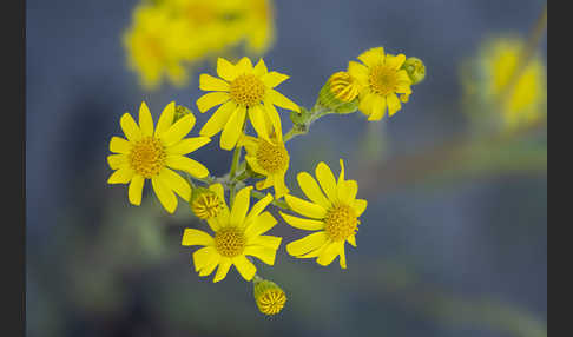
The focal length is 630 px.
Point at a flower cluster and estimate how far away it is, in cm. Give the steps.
Location: (257, 165)
Edges: (132, 203), (422, 78)
Apparent span = √((422 - 132)² + (203 - 78)²) = 316 px
Real span ≈ 6.9 cm
Depth = focal length · real span / apparent span = 630 · 6.9 / 316 = 13.8 cm
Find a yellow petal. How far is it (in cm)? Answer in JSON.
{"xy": [303, 223], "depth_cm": 13.9}
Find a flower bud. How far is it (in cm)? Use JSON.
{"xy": [340, 93], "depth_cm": 13.5}
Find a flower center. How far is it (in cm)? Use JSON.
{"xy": [147, 157], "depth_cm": 13.4}
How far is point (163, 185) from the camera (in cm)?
13.7
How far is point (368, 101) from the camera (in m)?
0.143
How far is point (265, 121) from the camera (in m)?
0.140
